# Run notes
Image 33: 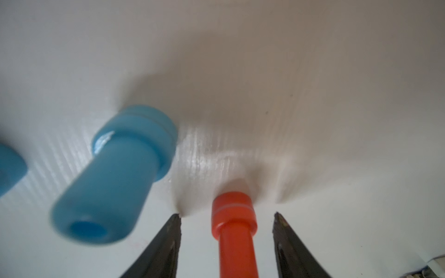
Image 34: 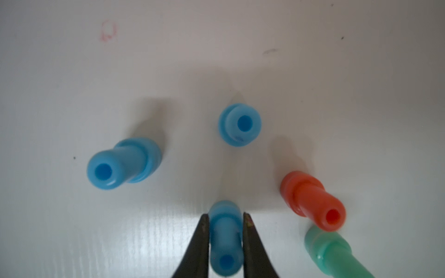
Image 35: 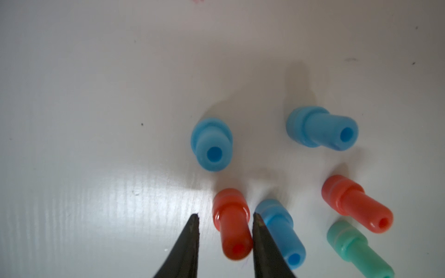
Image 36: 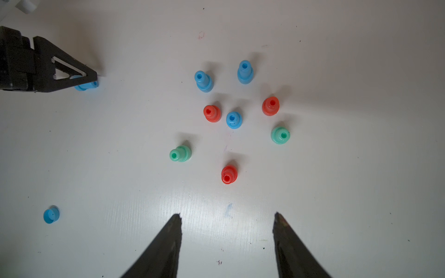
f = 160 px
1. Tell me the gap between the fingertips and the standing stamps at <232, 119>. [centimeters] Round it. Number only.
16
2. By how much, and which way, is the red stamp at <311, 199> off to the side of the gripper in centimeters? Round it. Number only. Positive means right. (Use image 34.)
+5
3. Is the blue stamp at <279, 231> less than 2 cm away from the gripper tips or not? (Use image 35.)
no
